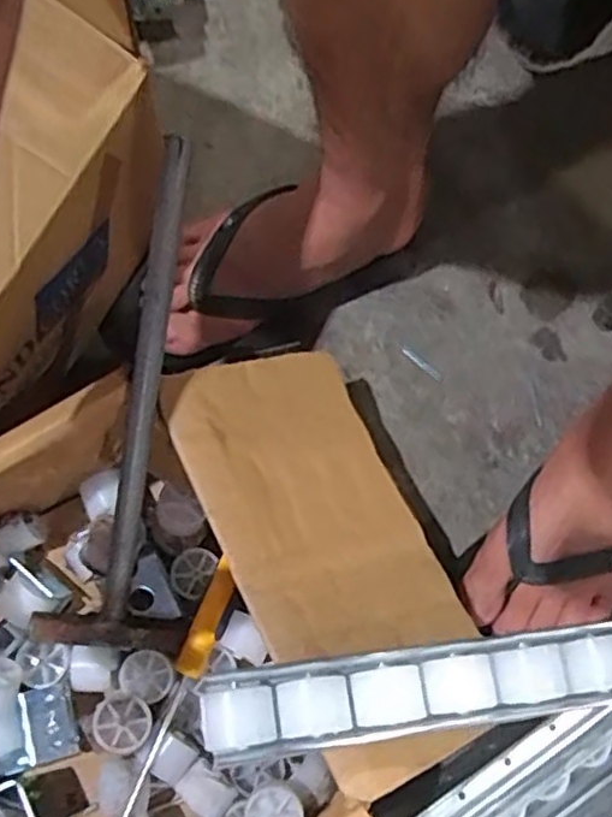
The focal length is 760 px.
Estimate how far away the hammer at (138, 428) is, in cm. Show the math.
Edges: (170, 136), (164, 654)
Actual size across the line of sight ≈ 29.9 cm
Size in pixels = √((170 - 164)² + (654 - 136)²) = 518 px
Depth = focal length · actual size / size in pixels = 760 · 29.9 / 518 = 43.9 cm
